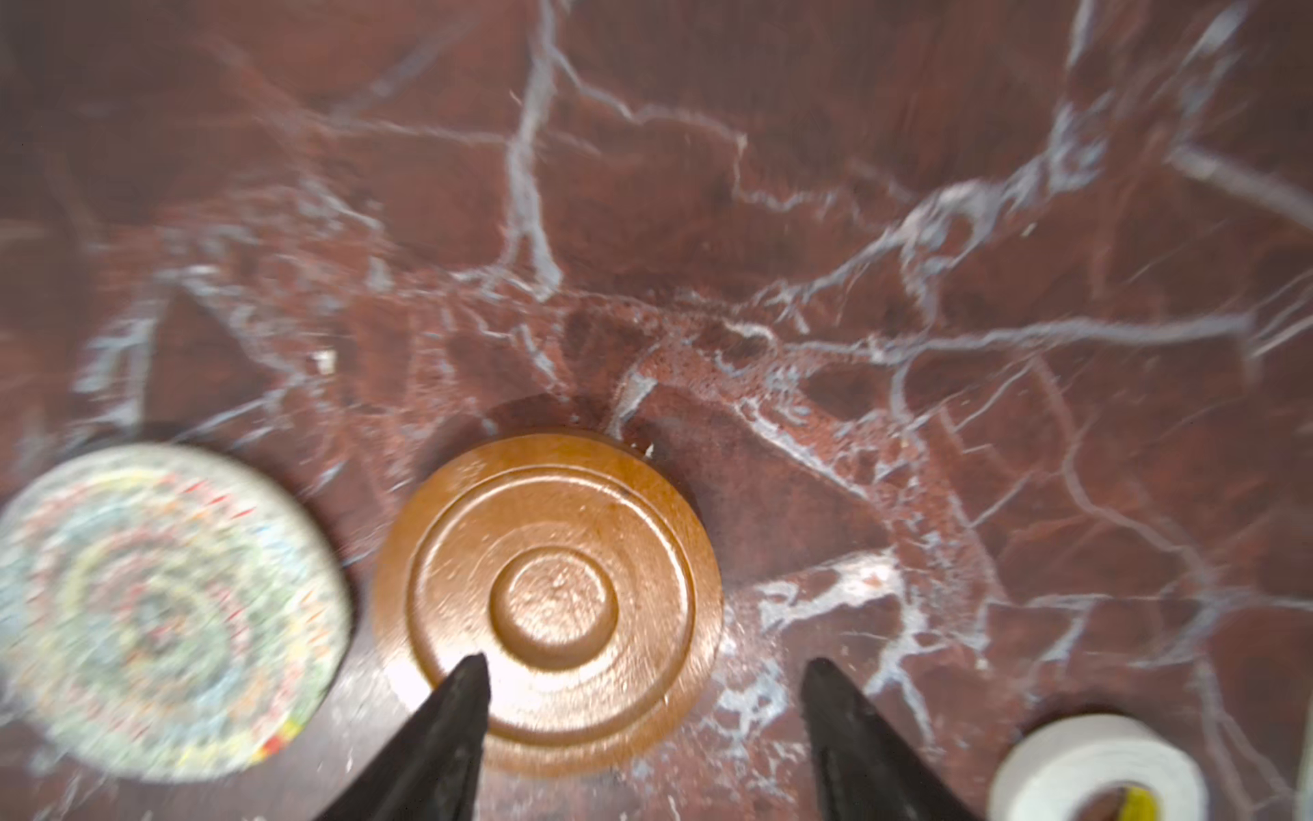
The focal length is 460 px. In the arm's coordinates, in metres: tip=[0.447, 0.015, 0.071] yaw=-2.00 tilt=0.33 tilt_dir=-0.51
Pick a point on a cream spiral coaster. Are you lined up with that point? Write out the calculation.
Cream spiral coaster: pixel (175, 605)
Spot straight below the gripper: (629, 563)
Error right in the image ≈ -0.140 m
Error up in the image ≈ -0.013 m
Image right, in the arm's axes = (cos(yaw), sin(yaw)) = (cos(-2.00), sin(-2.00)) = (-0.416, -0.909)
Image up, in the arm's axes = (-sin(yaw), cos(yaw)) = (0.909, -0.416)
Move = error right × image right + error up × image up = -0.140 × (-0.416, -0.909) + (-0.013) × (0.909, -0.416) = (0.046, 0.133) m
Goal = tip + move = (0.447, 0.015) + (0.046, 0.133) = (0.493, 0.148) m
Length of the move = √(0.046² + 0.133²) = 0.141 m
Lined up (within 0.02 m)? 0.141 ≥ 0.02, so no
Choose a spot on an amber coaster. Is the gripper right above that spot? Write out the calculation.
Amber coaster: pixel (549, 566)
Spot straight below the gripper: (629, 563)
Error right in the image ≈ -0.025 m
Error up in the image ≈ -0.001 m
Image right, in the arm's axes = (cos(yaw), sin(yaw)) = (cos(-2.00), sin(-2.00)) = (-0.416, -0.909)
Image up, in the arm's axes = (-sin(yaw), cos(yaw)) = (0.909, -0.416)
Move = error right × image right + error up × image up = -0.025 × (-0.416, -0.909) + (-0.001) × (0.909, -0.416) = (0.009, 0.023) m
Goal = tip + move = (0.447, 0.015) + (0.009, 0.023) = (0.456, 0.038) m
Length of the move = √(0.009² + 0.023²) = 0.025 m
Lined up (within 0.02 m)? 0.025 ≥ 0.02, so no
